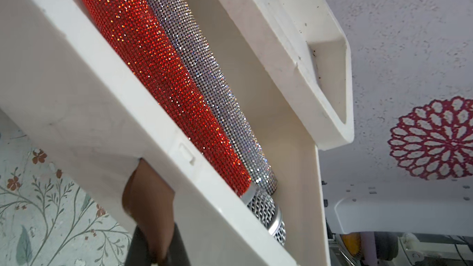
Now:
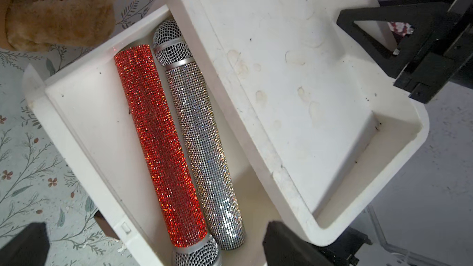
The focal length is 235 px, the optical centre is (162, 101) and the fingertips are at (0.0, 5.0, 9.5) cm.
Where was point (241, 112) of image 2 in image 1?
out of view
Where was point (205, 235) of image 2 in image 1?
[249, 178]
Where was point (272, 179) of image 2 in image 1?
[296, 73]
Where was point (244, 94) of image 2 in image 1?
out of view
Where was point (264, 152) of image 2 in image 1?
[283, 42]
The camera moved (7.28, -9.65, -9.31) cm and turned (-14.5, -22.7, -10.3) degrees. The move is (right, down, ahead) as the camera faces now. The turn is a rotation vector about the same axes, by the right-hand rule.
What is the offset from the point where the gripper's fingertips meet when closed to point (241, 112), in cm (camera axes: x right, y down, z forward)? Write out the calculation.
In image 1: out of view, so can't triangulate
Depth by eye ≈ 20.0 cm
Right of the camera = (x − centre x) × depth ÷ focal length = (241 − 162) × 20.0 ÷ 235 = 6.7 cm
Down from the camera = (y − centre y) × depth ÷ focal length = (112 − 101) × 20.0 ÷ 235 = 0.9 cm
From the fingertips = (right, down, depth) − fingertips = (6.7, 0.9, 20.0) − (0.0, 5.0, 9.5) = (6.7, -4.1, 10.5) cm
Between the fingers? no
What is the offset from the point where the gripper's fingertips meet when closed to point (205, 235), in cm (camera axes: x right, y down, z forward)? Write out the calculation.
In image 1: (249, 178)
Lens distortion: small
Corrected for the turn = (249, 178) rotated by (14.5, 22.7, 10.3) degrees = (355, 153)
Disparity in x = 355 − 205 = 150 px
Pixels from centre = 355 − 162 = 193 px
Depth = (focal length × move right − pixels from centre × move ahead) ÷ disparity = (235 × 7.28 − 193 × (-9.31)) ÷ 150 = (1710.8 − (-1796.83)) ÷ 150 = 3507.63 ÷ 150 = 23.4 cm
Right of the camera ≈ 4.4 cm
Down from the camera ≈ 12.5 cm
From the fingertips = (right, down, depth) − fingertips = (4.4, 12.5, 23.4) − (0.0, 5.0, 9.5) = (4.4, 7.5, 13.9) cm
Between the fingers? no
